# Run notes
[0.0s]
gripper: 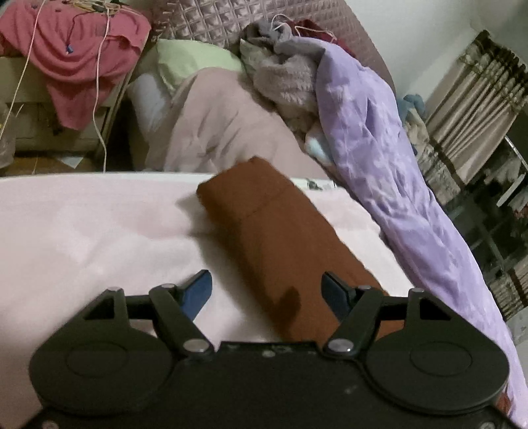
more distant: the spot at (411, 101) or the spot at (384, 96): The spot at (411, 101)
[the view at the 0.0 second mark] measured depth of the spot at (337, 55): 389 millimetres
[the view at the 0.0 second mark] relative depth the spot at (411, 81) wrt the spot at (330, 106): 1421 millimetres
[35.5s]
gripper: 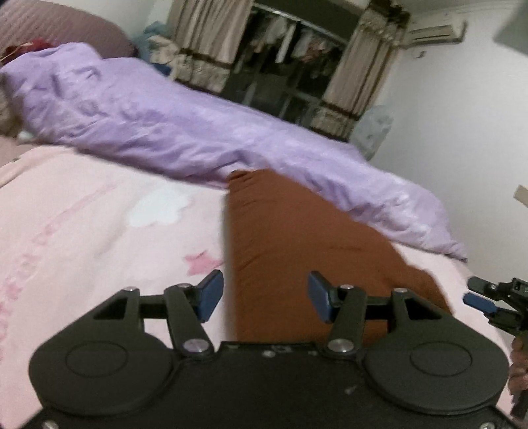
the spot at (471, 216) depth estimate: 1181 millimetres
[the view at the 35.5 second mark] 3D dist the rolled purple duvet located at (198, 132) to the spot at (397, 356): 661 millimetres
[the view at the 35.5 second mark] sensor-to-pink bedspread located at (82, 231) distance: 258 millimetres
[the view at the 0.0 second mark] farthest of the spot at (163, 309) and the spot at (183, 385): The spot at (163, 309)
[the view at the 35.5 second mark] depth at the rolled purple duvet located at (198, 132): 615 millimetres
